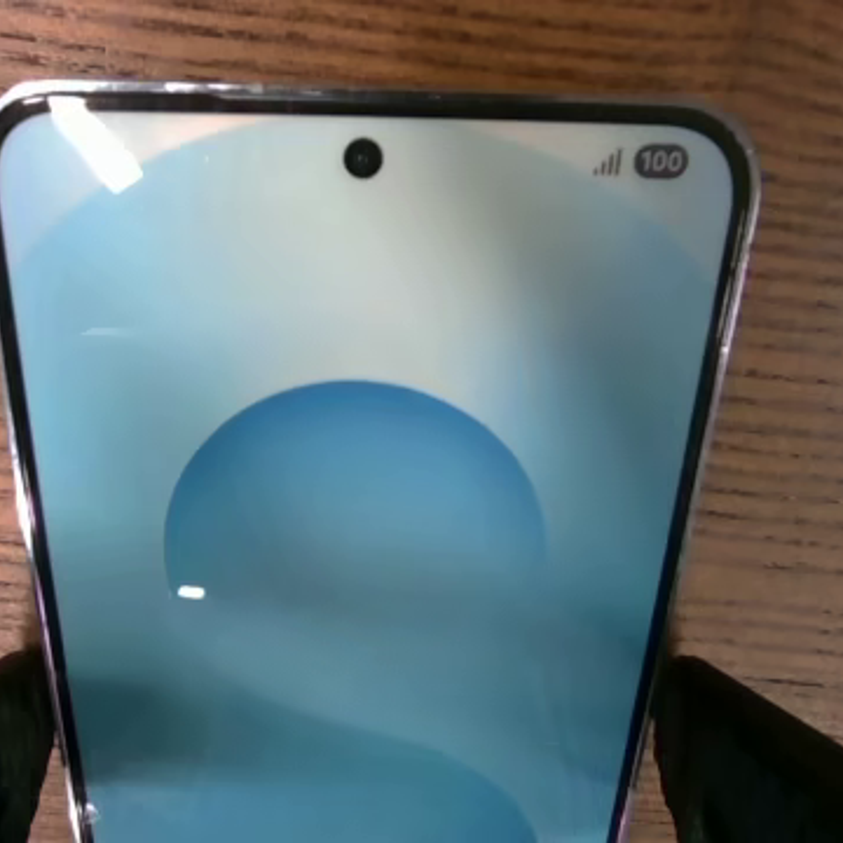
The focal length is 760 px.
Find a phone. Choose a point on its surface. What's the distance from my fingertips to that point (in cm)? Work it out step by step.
Where the fingertips would meet: at (361, 693), depth ≈ 9.5 cm
Phone: at (364, 303), depth ≈ 7.3 cm
Ahead = object depth - fingertip depth = 7.3 - 9.5 = -2.2 cm
Right of the fingertips ≈ 0.1 cm
Down from the fingertips ≈ -4.5 cm
Straight-line distance = sqrt(ahead^2 + right^2 + down^2) = sqrt((-2.2)^2 + 0.1^2 + (-4.5)^2) = 5.0 cm
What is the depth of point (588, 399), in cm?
7.8
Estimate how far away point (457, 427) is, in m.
0.078
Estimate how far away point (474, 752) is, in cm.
9.3
